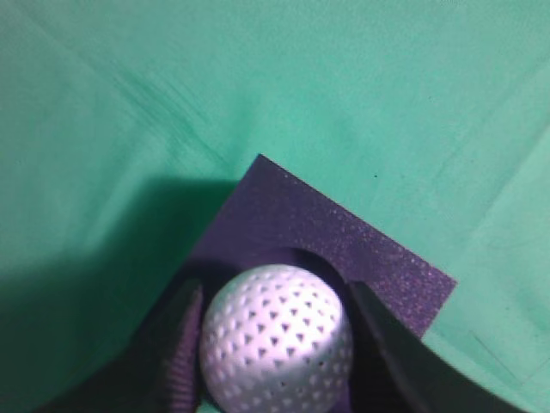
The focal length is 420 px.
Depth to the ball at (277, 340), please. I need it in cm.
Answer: In camera coordinates, the ball at (277, 340) has a depth of 9.6 centimetres.
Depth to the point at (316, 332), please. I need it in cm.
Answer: In camera coordinates, the point at (316, 332) has a depth of 9.7 centimetres.
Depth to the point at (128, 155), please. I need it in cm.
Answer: In camera coordinates, the point at (128, 155) has a depth of 26.7 centimetres.
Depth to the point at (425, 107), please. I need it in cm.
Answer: In camera coordinates, the point at (425, 107) has a depth of 24.3 centimetres.
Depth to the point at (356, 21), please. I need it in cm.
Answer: In camera coordinates, the point at (356, 21) has a depth of 25.9 centimetres.
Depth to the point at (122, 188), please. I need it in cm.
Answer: In camera coordinates, the point at (122, 188) has a depth of 26.4 centimetres.
